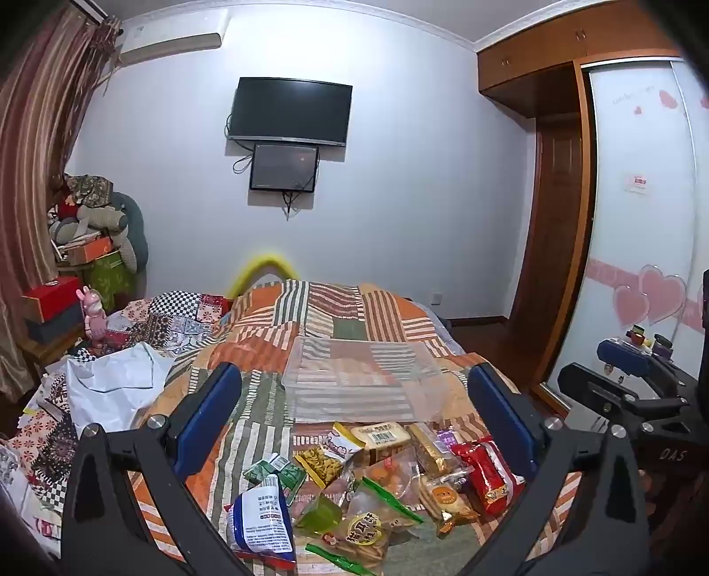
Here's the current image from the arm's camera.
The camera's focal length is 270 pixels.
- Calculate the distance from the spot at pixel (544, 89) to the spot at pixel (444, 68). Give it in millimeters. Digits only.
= 789
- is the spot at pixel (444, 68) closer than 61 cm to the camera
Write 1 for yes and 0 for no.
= 0
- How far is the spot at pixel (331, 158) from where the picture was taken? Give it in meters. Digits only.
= 1.577
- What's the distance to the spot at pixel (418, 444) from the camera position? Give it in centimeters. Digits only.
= 31.3
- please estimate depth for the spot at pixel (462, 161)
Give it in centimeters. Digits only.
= 180.2
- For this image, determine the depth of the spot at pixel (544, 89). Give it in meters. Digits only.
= 1.209
